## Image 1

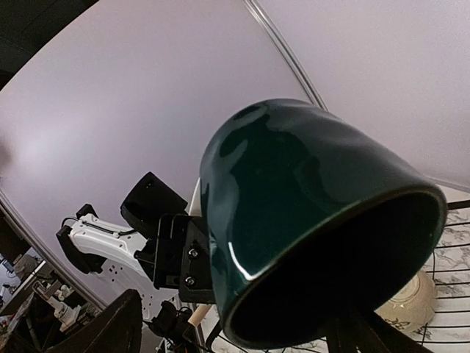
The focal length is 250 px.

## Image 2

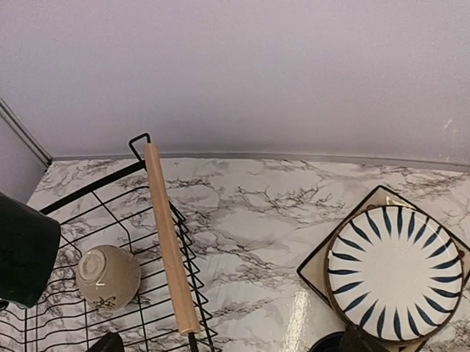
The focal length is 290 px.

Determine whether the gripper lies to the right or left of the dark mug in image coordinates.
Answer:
right
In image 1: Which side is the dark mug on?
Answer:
right
